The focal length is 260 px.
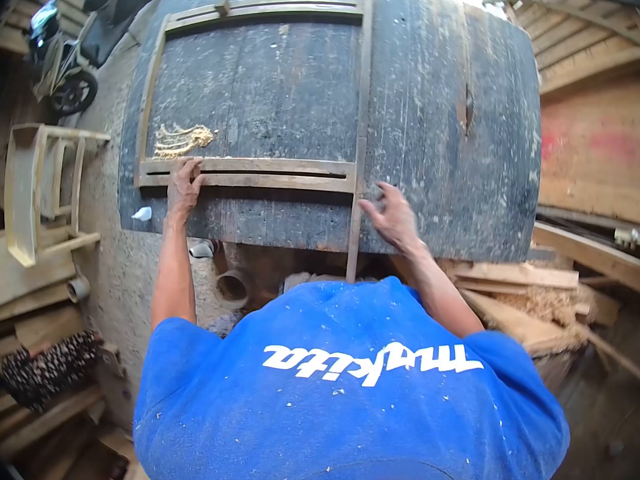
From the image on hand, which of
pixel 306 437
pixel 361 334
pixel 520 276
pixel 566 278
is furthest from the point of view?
pixel 520 276

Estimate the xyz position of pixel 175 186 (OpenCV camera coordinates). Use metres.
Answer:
(-0.314, -0.115, 0.492)

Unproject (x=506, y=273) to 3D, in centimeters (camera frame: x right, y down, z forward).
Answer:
(101.1, 18.8, 114.1)

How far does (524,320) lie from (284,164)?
49.66 inches

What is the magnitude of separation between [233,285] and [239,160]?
932 mm

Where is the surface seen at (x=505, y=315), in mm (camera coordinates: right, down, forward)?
(909, 378, 996)

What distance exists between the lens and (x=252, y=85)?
21.95 inches

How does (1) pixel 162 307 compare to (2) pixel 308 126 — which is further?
(2) pixel 308 126

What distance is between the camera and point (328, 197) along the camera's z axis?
0.62 metres

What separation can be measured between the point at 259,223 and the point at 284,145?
201 millimetres

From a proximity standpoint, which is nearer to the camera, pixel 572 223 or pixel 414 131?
pixel 414 131

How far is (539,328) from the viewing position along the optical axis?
82.4 cm

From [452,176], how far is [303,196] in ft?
1.27

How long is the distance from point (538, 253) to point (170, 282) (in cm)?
104.6

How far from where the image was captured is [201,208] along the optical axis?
63.4 centimetres

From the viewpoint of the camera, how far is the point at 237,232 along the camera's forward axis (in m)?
0.64

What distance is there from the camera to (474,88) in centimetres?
53.1

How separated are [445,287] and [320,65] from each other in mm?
581

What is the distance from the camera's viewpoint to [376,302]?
1.107 feet

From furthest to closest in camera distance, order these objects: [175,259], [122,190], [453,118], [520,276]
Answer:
[520,276]
[122,190]
[453,118]
[175,259]

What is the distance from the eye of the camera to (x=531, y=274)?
1019 mm

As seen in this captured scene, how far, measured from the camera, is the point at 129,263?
1507mm

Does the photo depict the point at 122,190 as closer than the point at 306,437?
No
